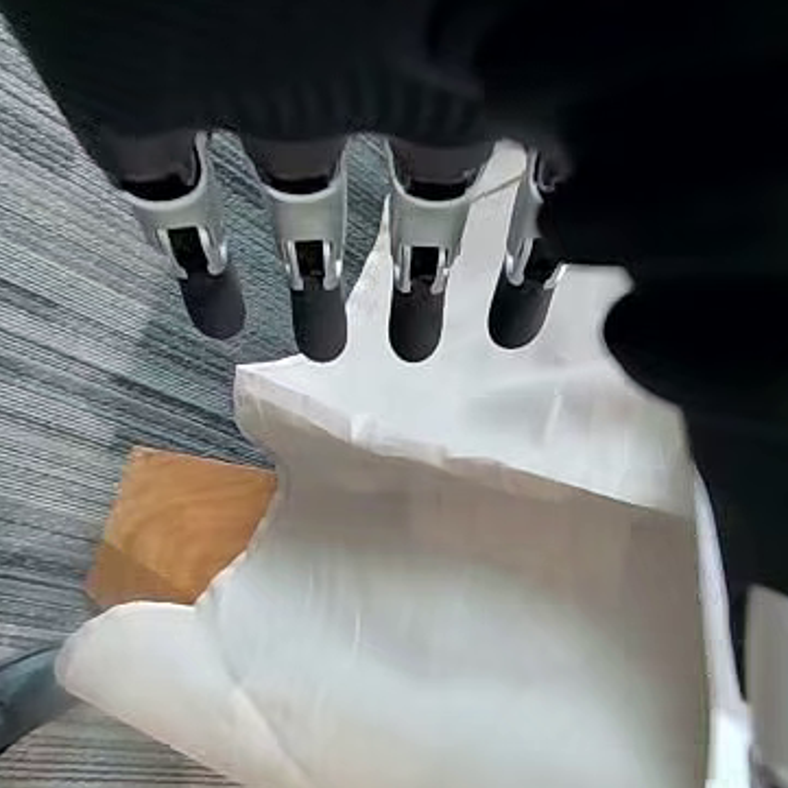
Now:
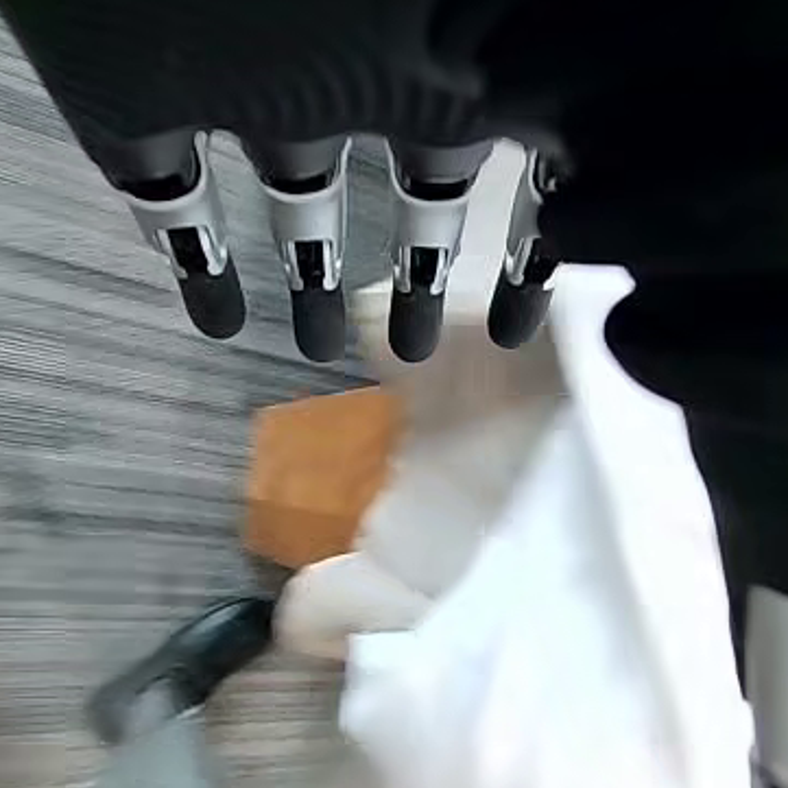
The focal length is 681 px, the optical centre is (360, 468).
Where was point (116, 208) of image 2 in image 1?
[17, 205]
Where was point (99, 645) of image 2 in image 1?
out of view
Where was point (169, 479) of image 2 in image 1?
[14, 507]
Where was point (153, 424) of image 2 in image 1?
[8, 445]
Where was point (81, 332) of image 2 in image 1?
out of view
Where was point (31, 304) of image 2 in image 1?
out of view
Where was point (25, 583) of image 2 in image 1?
out of view
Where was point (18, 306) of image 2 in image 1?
out of view
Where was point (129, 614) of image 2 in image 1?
out of view
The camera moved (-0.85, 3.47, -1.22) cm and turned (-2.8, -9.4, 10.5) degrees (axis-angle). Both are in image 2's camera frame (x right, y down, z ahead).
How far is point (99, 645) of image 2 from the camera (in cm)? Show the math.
Same point in image 1: out of view, so can't triangulate
Depth ≈ 58.0 cm
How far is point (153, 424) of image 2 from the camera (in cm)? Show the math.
Same point in image 1: (8, 445)
Lens distortion: small
With the camera's turn undone = (8, 445) rotated by (2.8, 9.4, -10.5) degrees = (138, 465)
Shift in y = 465 − 424 = 41 px
Pixels from centre = 465 − 468 = -3 px
Depth = (focal length × move down − pixels from centre × move ahead) / shift = (681 × 3.47 − (-3) × (-1.22)) / 41 = (2363.07 − 3.66) / 41 = 2359.41 / 41 = 57.5 cm
